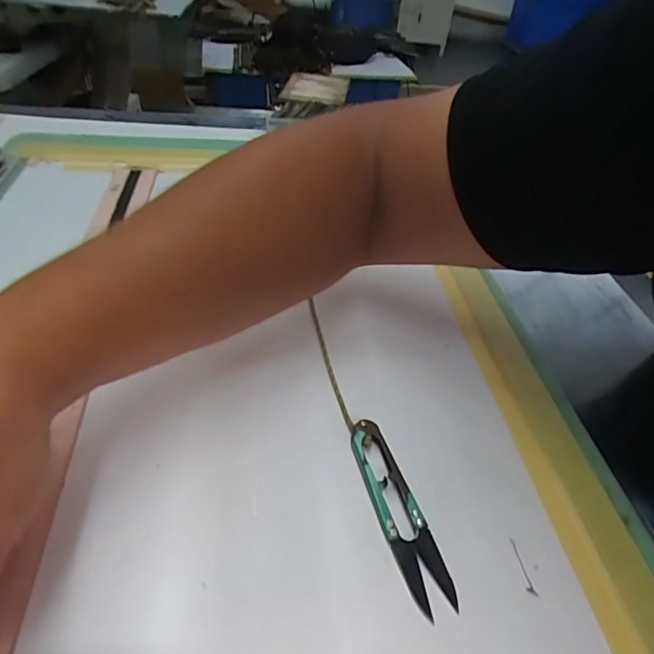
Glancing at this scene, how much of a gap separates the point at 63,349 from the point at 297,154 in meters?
0.161

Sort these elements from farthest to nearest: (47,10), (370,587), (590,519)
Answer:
(47,10) → (590,519) → (370,587)

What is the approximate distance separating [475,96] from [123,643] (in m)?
0.323

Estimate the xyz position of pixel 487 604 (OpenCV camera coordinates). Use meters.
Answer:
(0.077, 0.133, 0.233)

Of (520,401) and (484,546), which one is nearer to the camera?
(484,546)

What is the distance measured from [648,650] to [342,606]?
0.461 feet

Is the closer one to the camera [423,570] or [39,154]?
[423,570]

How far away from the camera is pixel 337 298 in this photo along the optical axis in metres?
0.387

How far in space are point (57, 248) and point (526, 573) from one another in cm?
62.7

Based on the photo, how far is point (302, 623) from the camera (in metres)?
0.223

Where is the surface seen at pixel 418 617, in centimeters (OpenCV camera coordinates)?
(4.3, 13.5, 22.6)

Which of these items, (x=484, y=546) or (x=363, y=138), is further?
(x=363, y=138)

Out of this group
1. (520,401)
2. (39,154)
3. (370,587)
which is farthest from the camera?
(39,154)

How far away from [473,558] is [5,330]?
0.789ft

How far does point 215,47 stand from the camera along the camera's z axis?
2.015 metres

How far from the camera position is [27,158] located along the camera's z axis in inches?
20.19

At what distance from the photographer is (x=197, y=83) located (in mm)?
2436

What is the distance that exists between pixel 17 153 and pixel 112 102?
148.2 centimetres

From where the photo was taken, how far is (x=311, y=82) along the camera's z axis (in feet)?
5.586

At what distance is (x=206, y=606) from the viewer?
8.83 inches

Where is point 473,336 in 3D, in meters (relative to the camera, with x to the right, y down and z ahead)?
(0.111, 0.007, 0.368)

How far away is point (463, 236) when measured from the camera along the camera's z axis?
0.300m

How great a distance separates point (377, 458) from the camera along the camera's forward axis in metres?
0.283
